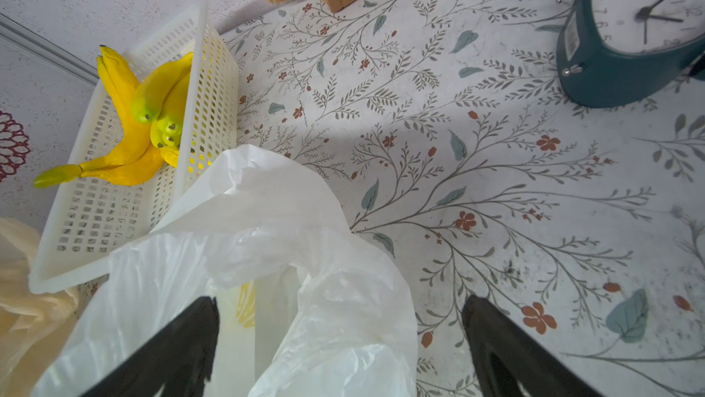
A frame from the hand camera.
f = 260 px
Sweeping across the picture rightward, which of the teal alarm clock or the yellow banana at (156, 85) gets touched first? The yellow banana.
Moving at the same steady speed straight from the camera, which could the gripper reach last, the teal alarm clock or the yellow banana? The yellow banana.
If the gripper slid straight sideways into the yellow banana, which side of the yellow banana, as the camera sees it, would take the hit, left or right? Right.
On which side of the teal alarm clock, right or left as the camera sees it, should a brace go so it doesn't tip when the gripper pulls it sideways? Left.
